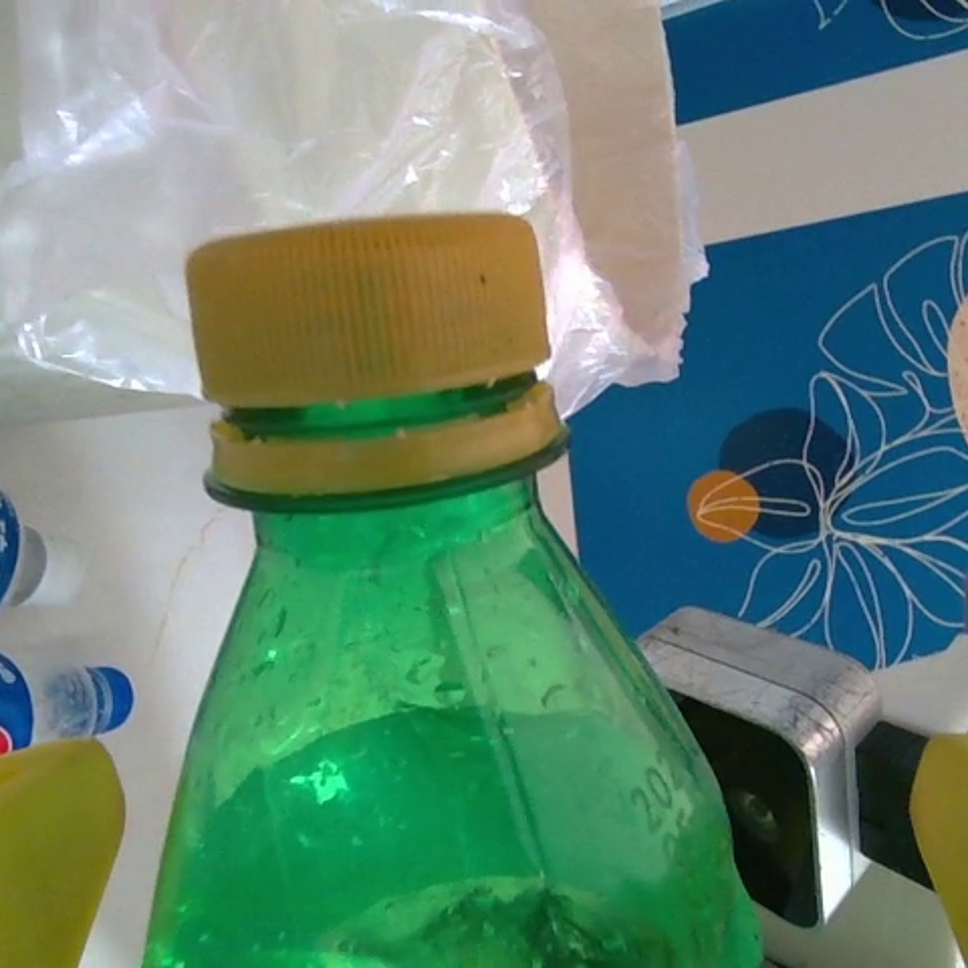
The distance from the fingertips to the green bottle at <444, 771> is 20 mm.
